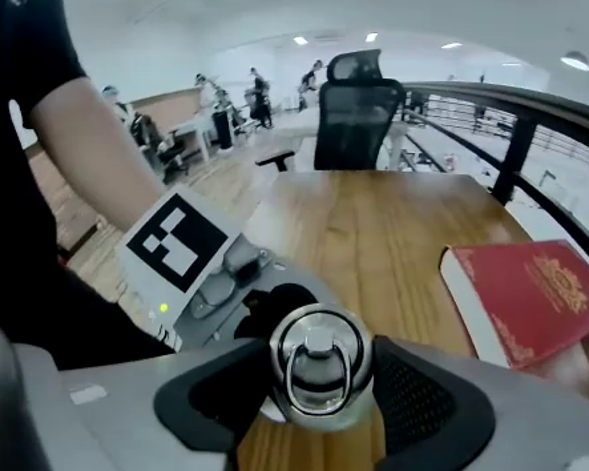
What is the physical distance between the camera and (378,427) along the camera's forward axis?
12.6 cm

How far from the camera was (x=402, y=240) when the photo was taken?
0.996 ft

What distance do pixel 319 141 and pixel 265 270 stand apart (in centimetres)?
108.9

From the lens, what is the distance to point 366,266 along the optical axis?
275 mm

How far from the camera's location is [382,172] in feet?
1.70

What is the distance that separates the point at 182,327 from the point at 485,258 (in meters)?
0.33

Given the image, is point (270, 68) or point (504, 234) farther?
point (270, 68)

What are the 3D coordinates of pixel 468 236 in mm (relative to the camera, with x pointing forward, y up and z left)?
(279, 1, -310)

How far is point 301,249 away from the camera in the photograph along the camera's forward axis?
1.075 feet

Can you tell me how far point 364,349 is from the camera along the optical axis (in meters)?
0.09

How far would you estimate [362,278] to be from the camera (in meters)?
0.26

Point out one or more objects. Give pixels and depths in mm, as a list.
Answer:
- lid (317, 363): 77 mm

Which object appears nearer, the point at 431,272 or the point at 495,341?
the point at 495,341

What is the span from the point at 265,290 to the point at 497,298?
0.24 m

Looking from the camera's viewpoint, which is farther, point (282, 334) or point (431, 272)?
point (431, 272)

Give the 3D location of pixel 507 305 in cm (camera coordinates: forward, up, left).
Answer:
(13.2, -7.3, -21.8)

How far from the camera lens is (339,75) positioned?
0.84 metres

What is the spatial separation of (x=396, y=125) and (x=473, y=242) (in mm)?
971
